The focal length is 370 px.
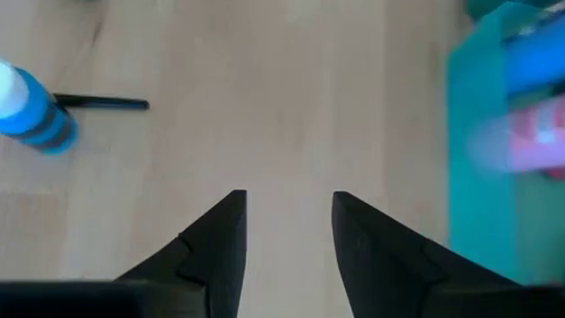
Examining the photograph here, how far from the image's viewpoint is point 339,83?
312 millimetres

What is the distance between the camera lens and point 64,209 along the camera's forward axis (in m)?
0.240

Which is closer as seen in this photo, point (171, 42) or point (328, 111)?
point (171, 42)

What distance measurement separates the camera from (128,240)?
249 millimetres

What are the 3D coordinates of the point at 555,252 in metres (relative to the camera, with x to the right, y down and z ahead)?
(0.242, 0.083, 0.345)

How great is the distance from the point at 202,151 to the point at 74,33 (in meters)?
0.128

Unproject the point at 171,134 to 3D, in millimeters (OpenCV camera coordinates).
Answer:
(-82, -18, 267)

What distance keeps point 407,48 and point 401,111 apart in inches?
2.43

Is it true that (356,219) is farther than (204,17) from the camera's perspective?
No

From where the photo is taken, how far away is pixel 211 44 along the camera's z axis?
286 mm

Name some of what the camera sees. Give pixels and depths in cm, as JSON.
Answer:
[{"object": "brush", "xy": [103, 103], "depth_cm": 25.3}]

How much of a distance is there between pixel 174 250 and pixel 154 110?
0.218 metres

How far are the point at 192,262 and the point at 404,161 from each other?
0.280 m

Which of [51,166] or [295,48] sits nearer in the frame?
[51,166]

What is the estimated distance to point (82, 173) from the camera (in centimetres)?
24.6

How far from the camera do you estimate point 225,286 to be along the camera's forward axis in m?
0.071

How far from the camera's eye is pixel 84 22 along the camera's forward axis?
0.856ft

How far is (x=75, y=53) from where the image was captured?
10.08 inches
